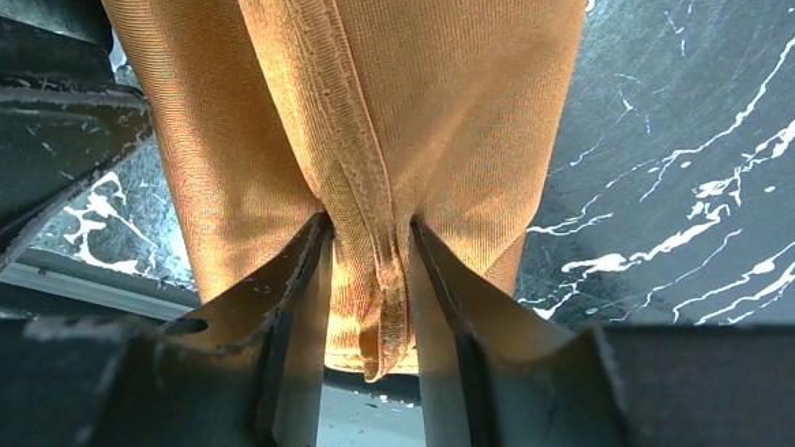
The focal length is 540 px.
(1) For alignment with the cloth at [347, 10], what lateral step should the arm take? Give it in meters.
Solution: My estimate is 0.003 meters to the left.
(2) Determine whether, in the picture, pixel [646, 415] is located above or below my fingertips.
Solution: Pixel [646, 415] appears below the fingertips in the picture.
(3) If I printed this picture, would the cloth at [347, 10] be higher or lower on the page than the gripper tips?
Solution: In the picture, the cloth at [347, 10] appears higher than the gripper tips.
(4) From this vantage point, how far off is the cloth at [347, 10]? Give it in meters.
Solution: Looks like 0.098 meters.
